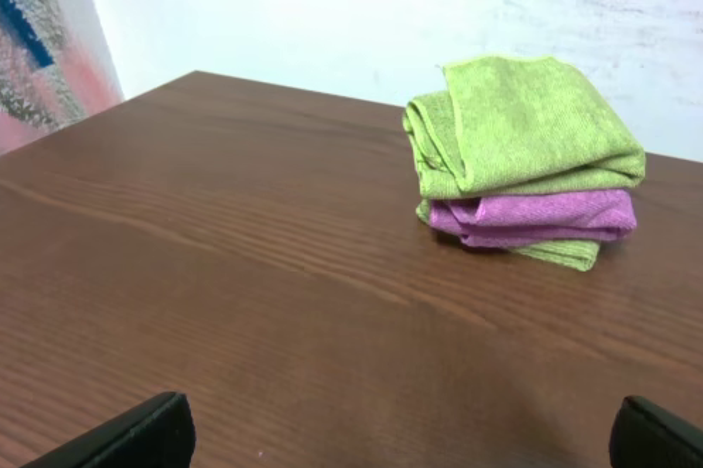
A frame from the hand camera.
**How far must the end effector move forward until its tips are level with the pink-purple cloth near (497, 221)? Measure in meters. Number only.**
0.23

**In the left-right direction, how far is the pink-purple cloth near (497, 221) from the fingers? Measure in meters. Number only. Count right as positive.**
0.07

